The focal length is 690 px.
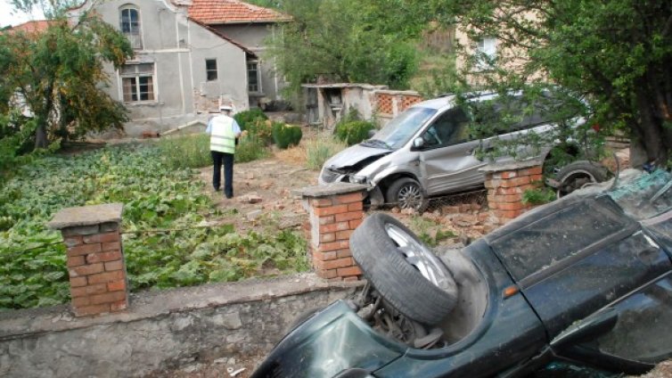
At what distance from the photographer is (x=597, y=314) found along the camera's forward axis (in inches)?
122

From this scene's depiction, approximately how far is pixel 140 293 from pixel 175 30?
26622 mm

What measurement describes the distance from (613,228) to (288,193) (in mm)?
10020

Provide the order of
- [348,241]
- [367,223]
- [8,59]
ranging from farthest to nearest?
[8,59] > [348,241] > [367,223]

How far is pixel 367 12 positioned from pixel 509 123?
10.5 feet

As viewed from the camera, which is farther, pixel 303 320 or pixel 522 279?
pixel 303 320

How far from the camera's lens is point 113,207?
5.27 meters

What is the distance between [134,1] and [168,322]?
2699 centimetres

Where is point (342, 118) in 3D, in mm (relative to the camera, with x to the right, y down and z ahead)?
(222, -2351, 22734)

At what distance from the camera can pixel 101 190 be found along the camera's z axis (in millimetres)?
13703

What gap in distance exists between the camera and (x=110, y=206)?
17.4 ft

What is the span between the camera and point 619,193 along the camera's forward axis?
399cm

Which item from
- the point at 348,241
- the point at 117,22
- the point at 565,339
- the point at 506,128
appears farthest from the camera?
the point at 117,22

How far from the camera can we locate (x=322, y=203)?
547cm

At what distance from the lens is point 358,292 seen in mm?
5559

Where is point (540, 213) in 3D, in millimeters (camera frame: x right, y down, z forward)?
(1150, 138, 3854)

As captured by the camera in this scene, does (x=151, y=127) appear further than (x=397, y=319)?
Yes

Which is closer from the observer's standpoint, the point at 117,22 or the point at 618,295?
the point at 618,295

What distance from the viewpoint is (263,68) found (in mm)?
34531

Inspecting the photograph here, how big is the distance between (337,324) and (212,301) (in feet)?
7.08

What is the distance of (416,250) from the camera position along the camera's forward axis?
3.58 meters

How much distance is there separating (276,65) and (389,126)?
1739 centimetres

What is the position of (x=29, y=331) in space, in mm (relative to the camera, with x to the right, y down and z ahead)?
(-2157, 1002, 4828)
